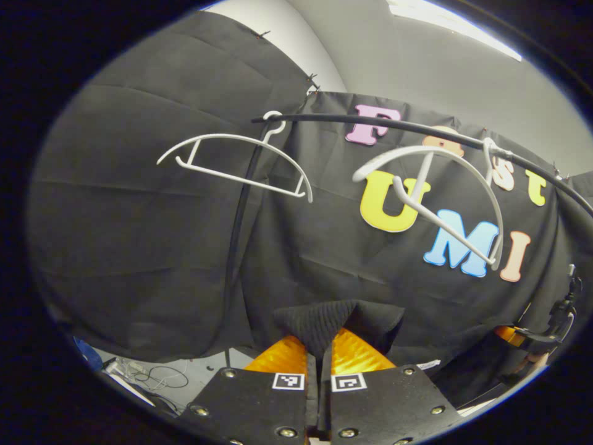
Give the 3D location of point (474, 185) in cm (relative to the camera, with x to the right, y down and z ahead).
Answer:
(81.0, -20.1, 61.2)

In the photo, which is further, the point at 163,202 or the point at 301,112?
the point at 301,112

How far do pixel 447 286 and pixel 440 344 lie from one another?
34.7 cm

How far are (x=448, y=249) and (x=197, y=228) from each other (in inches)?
43.53

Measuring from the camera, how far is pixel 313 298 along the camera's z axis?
2.900 feet

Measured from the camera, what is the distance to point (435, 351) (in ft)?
1.824

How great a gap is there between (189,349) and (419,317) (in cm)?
126.5

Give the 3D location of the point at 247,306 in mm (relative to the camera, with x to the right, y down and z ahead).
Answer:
(-303, 560, 1044)

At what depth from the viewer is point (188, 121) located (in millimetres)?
629

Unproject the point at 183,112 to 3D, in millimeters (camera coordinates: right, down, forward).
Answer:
(-486, -514, 594)

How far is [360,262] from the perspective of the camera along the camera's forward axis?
2.706 ft

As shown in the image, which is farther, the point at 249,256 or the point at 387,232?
the point at 249,256

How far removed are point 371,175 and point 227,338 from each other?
135.9cm

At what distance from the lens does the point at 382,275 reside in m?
0.773

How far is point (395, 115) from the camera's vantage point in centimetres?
89.6

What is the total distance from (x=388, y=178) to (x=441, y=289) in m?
0.637

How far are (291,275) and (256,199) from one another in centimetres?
47.4

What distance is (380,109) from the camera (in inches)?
37.21

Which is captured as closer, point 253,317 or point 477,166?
point 477,166

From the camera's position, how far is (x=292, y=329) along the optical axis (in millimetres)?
108

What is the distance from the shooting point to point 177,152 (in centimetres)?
64.8
